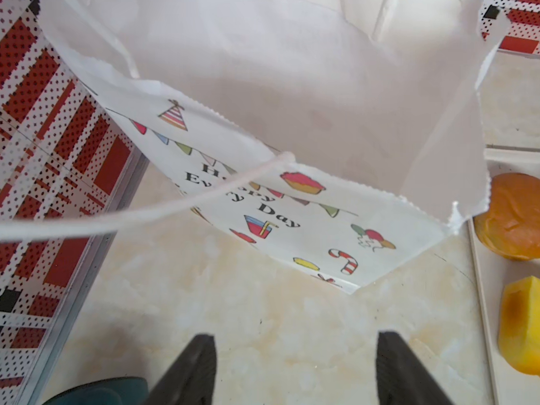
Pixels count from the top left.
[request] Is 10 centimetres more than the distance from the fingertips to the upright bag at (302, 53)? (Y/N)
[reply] N
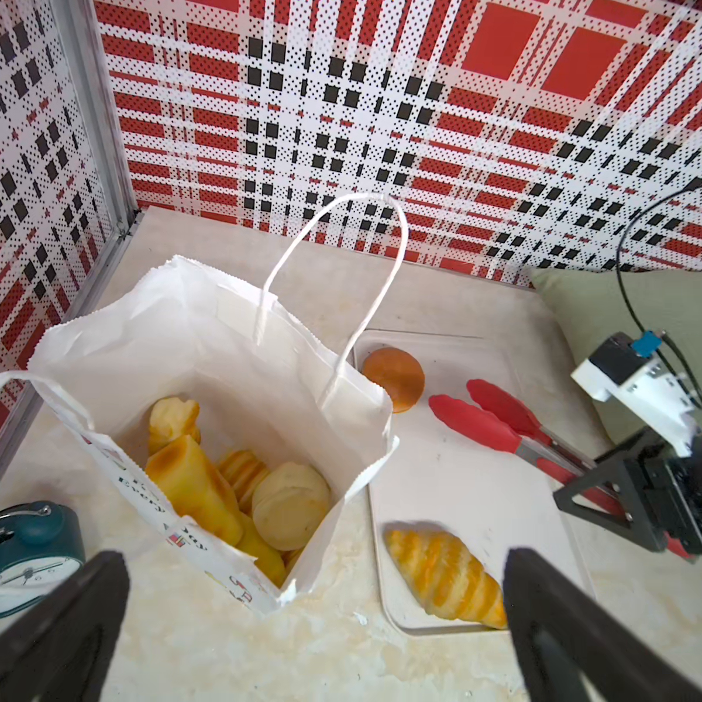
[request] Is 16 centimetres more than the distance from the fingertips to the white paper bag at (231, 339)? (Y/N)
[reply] N
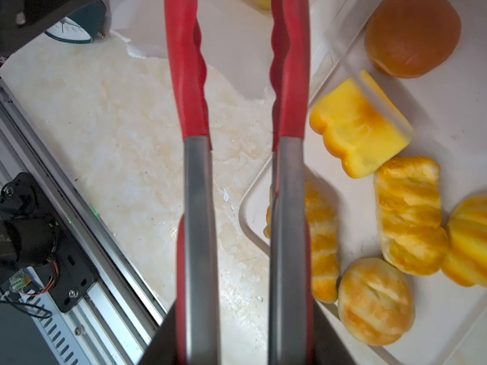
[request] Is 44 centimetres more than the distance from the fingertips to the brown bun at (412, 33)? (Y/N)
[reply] Y
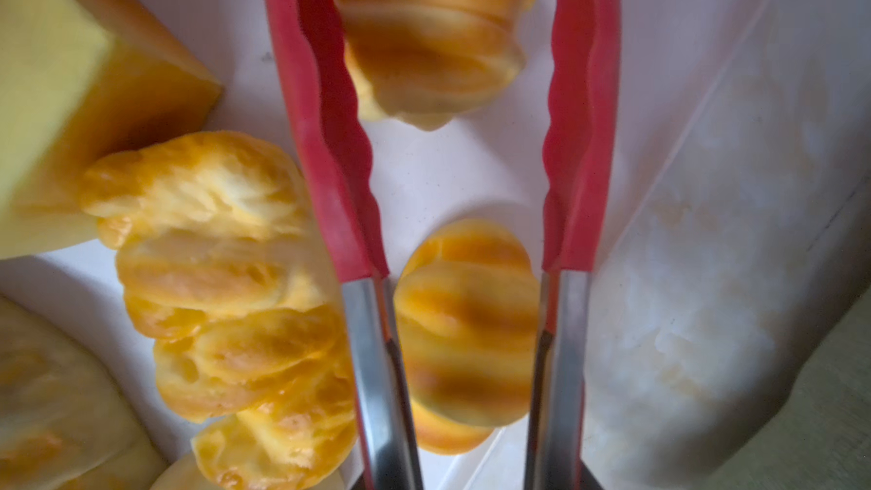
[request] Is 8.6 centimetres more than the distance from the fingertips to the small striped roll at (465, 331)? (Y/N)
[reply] Y
